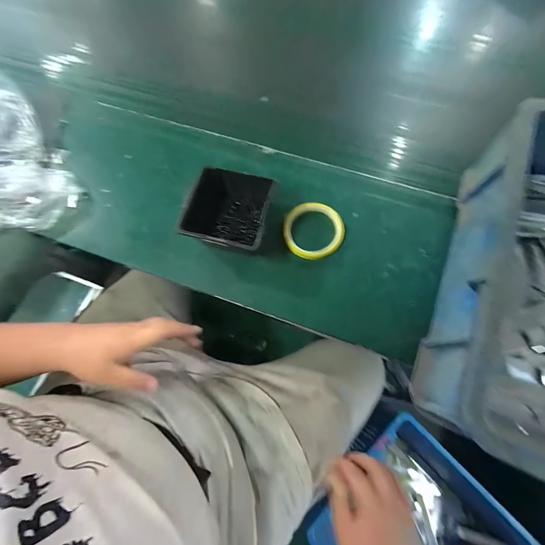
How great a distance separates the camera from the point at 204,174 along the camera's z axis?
413 millimetres

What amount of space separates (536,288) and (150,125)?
0.707 metres

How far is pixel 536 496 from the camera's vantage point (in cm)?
84.1

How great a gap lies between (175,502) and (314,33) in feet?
4.573

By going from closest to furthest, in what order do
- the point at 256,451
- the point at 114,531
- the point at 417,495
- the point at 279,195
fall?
1. the point at 114,531
2. the point at 256,451
3. the point at 279,195
4. the point at 417,495

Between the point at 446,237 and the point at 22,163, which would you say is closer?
the point at 446,237

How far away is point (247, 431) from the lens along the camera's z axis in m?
0.396

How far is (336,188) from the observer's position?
1.465ft

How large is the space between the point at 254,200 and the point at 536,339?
439mm

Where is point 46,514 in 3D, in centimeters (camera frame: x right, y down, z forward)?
(-15.7, 16.8, 18.0)

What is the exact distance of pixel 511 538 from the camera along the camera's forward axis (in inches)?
31.42

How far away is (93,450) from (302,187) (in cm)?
43.5

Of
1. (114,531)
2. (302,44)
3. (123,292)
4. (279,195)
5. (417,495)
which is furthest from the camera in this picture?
(302,44)

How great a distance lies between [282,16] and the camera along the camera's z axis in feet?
3.008

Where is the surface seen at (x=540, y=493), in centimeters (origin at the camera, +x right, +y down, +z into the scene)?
(86.7, 71.4, 83.9)

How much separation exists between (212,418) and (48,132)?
605mm

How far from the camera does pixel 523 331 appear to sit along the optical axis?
35.4 centimetres

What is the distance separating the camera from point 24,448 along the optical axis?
0.688 feet

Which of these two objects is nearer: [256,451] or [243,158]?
[256,451]

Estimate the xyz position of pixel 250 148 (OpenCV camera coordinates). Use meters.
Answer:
(-0.040, -0.228, 0.475)

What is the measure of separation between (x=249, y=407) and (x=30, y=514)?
27.6 centimetres

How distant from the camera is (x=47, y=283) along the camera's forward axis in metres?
1.064
